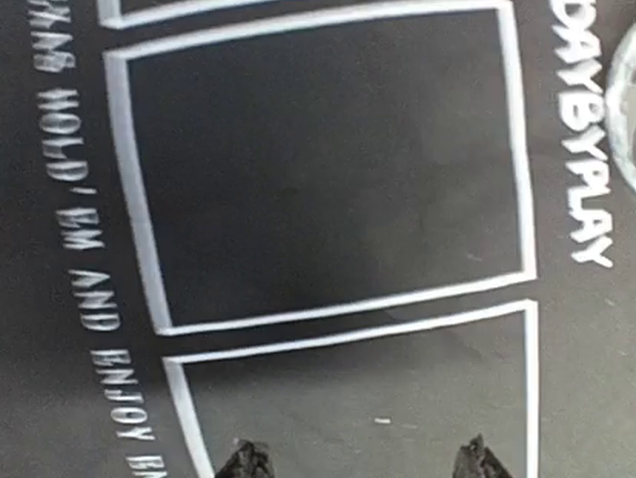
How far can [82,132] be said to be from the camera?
0.376 ft

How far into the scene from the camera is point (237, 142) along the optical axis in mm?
115

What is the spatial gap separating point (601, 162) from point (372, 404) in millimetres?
86

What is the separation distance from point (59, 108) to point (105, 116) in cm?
1.3

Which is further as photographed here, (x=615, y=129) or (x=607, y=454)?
(x=607, y=454)

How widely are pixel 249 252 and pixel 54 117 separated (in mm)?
59

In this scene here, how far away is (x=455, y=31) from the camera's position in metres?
0.109

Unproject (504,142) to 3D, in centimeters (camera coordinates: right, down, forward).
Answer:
(4.4, -2.3, 11.5)

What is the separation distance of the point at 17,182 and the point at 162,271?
1.77 inches

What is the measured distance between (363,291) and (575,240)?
0.183 ft

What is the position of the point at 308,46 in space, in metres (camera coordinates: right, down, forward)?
(-0.003, -0.043, 0.111)

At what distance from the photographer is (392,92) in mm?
113

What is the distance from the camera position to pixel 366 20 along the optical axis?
0.358 feet

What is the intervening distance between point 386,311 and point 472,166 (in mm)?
40

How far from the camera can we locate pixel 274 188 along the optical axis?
0.386ft

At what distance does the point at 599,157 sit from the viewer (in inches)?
4.54

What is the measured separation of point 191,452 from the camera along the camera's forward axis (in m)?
0.132

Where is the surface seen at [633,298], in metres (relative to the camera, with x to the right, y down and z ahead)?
(0.087, 0.018, 0.124)

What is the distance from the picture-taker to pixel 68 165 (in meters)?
0.116

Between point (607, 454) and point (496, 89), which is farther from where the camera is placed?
point (607, 454)
